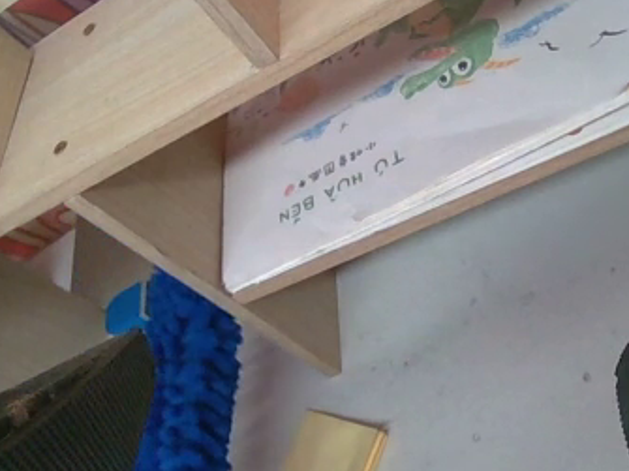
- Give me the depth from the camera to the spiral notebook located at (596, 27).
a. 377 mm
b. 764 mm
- a
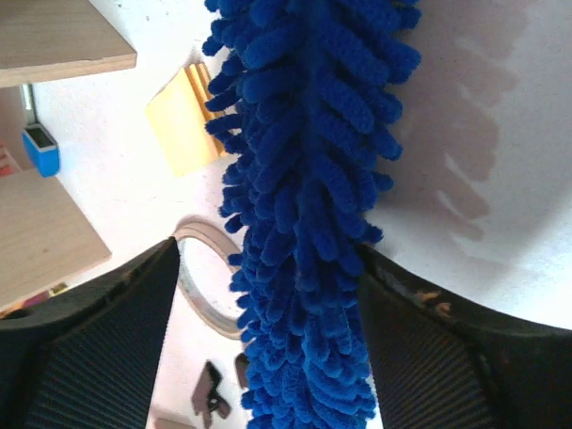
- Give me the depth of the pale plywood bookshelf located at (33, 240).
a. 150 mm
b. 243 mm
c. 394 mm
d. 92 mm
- c
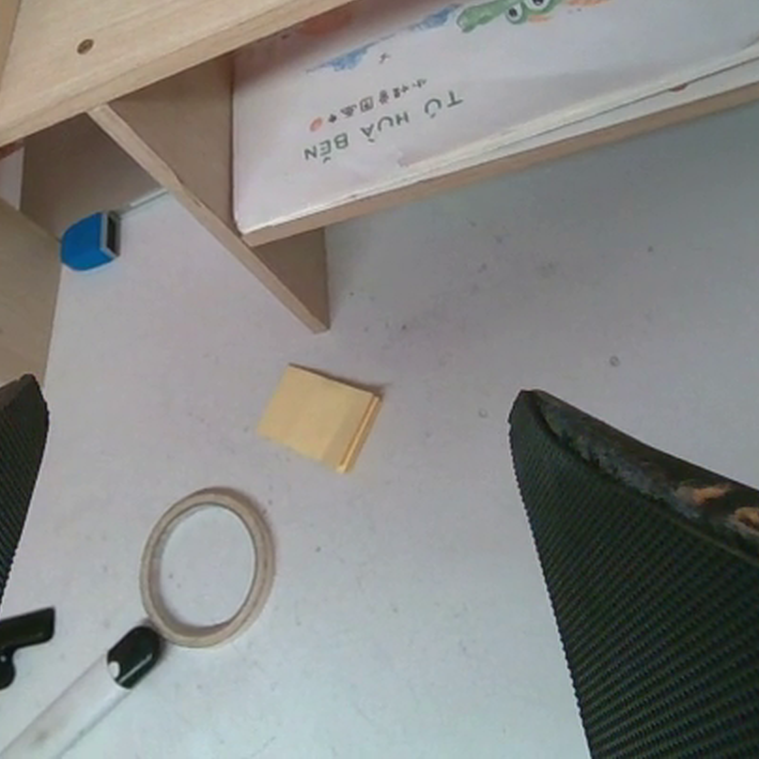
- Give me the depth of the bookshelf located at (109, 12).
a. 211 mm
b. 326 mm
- b
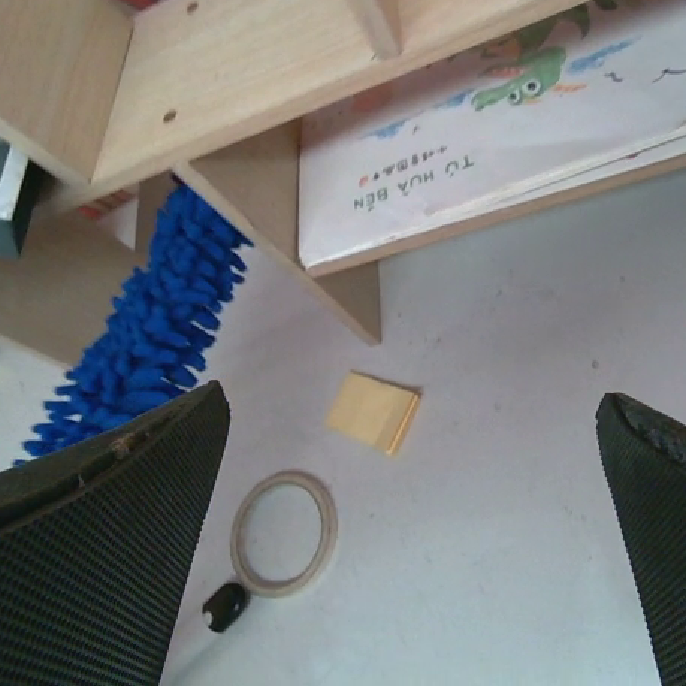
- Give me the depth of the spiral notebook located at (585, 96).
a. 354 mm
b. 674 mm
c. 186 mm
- a
